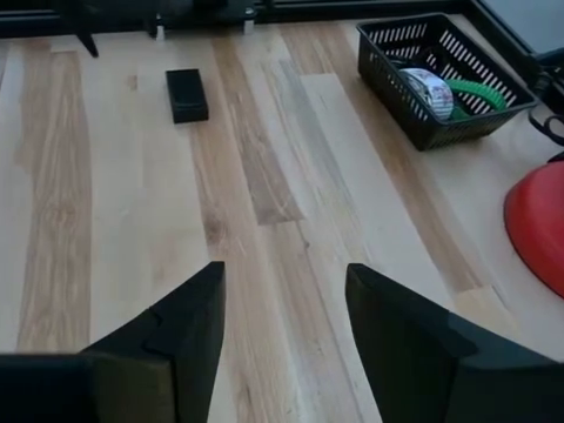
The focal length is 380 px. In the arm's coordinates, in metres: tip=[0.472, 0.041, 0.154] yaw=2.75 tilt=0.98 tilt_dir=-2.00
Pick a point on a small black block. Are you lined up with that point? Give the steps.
Small black block: at (187, 93)
Spot straight below the gripper: (252, 394)
Error right in the picture ≈ -0.065 m
Error up in the picture ≈ 0.265 m
Picture right, in the arm's axes = (cos(yaw), sin(yaw)) = (cos(2.75), sin(2.75)) = (-0.924, 0.382)
Picture up, in the arm's axes = (-sin(yaw), cos(yaw)) = (-0.382, -0.924)
Move = error right * picture right + error up * picture up = -0.065 * (-0.924, 0.382) + 0.265 * (-0.382, -0.924) = (-0.041, -0.270) m
New position = tip + move = (0.472, 0.041) + (-0.041, -0.270) = (0.431, -0.229) m
Length of the move = sqrt((-0.041)^2 + (-0.270)^2) = 0.273 m
Lined up (within 0.02 m)? 0.273 >= 0.02, so no
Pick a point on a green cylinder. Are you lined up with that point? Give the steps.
Green cylinder: at (478, 93)
Spot straight below the gripper: (252, 394)
Error right in the picture ≈ 0.213 m
Error up in the picture ≈ 0.255 m
Picture right, in the arm's axes = (cos(yaw), sin(yaw)) = (cos(2.75), sin(2.75)) = (-0.924, 0.382)
Picture up, in the arm's axes = (-sin(yaw), cos(yaw)) = (-0.382, -0.924)
Move = error right * picture right + error up * picture up = 0.213 * (-0.924, 0.382) + 0.255 * (-0.382, -0.924) = (-0.294, -0.154) m
New position = tip + move = (0.472, 0.041) + (-0.294, -0.154) = (0.178, -0.113) m
Length of the move = sqrt((-0.294)^2 + (-0.154)^2) = 0.332 m
Lined up (within 0.02 m)? 0.332 >= 0.02, so no
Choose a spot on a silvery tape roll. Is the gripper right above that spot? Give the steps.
Silvery tape roll: at (423, 92)
Spot straight below the gripper: (252, 394)
Error right in the picture ≈ 0.152 m
Error up in the picture ≈ 0.242 m
Picture right, in the arm's axes = (cos(yaw), sin(yaw)) = (cos(2.75), sin(2.75)) = (-0.924, 0.382)
Picture up, in the arm's axes = (-sin(yaw), cos(yaw)) = (-0.382, -0.924)
Move = error right * picture right + error up * picture up = 0.152 * (-0.924, 0.382) + 0.242 * (-0.382, -0.924) = (-0.233, -0.166) m
New position = tip + move = (0.472, 0.041) + (-0.233, -0.166) = (0.239, -0.125) m
Length of the move = sqrt((-0.233)^2 + (-0.166)^2) = 0.286 m
Lined up (within 0.02 m)? 0.286 >= 0.02, so no
